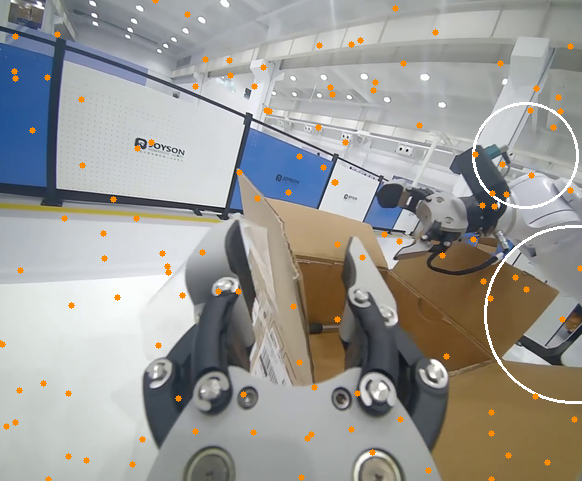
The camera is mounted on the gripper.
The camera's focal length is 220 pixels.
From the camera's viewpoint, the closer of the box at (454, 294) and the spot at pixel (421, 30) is the box at (454, 294).
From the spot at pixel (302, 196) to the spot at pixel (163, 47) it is 1143cm.
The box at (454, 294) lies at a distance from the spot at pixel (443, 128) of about 1012cm.
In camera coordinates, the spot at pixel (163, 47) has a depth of 926cm.
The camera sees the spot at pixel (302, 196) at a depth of 319cm.
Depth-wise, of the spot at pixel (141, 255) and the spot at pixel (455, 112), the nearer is the spot at pixel (141, 255).
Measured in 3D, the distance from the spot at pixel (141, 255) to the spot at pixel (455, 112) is 1037cm.
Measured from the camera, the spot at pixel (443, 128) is 784cm away.
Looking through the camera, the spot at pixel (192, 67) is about 993cm away.
